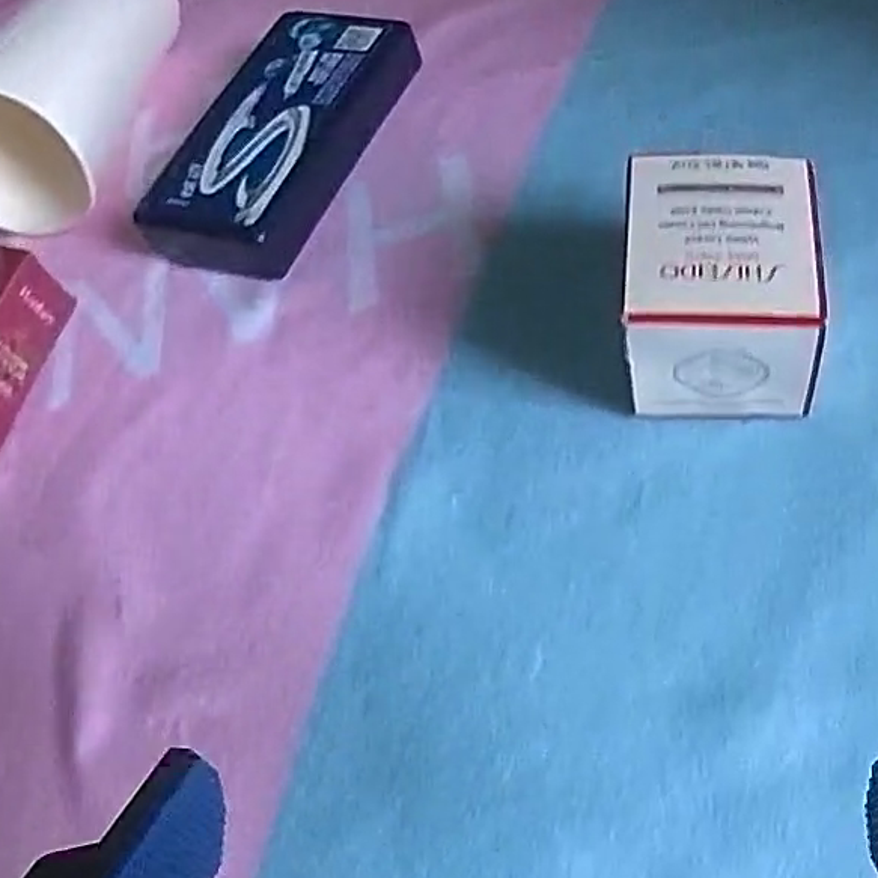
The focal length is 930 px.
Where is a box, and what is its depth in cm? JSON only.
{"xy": [720, 231], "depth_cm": 17.5}
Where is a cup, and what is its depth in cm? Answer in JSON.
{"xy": [17, 95], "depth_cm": 21.2}
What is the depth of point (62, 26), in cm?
23.0
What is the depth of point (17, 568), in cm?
22.2
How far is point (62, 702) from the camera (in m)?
0.205
